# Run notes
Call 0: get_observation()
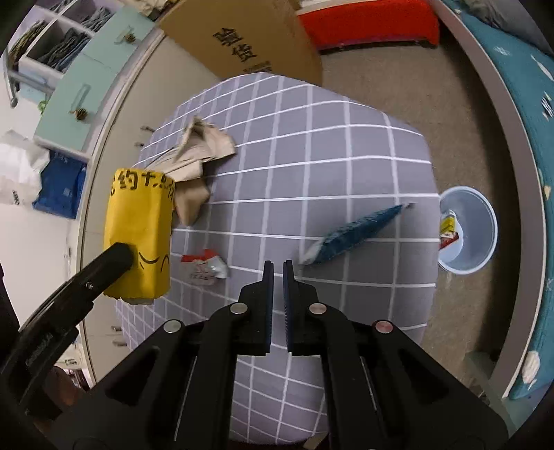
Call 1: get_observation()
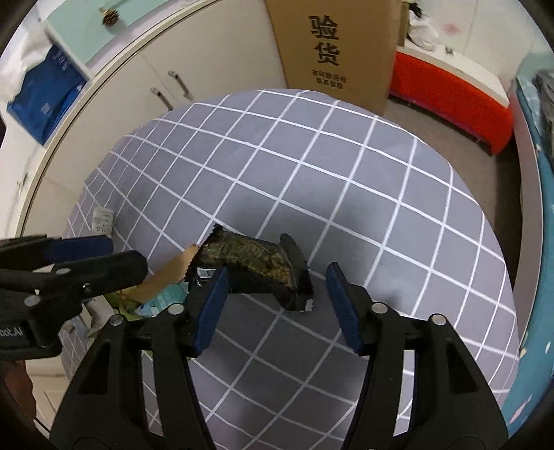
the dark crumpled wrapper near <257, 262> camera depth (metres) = 0.12
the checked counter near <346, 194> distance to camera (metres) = 0.14
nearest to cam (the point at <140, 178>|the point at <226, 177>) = point at <226, 177>
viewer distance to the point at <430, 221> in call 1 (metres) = 0.12
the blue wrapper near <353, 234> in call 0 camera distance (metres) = 0.14
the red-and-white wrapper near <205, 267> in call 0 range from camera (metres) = 0.22
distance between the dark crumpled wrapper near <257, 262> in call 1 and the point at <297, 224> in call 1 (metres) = 0.04
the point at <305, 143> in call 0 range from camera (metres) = 0.19
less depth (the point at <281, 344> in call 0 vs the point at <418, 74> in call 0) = point at <281, 344> in call 0
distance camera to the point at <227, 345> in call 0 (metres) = 0.06
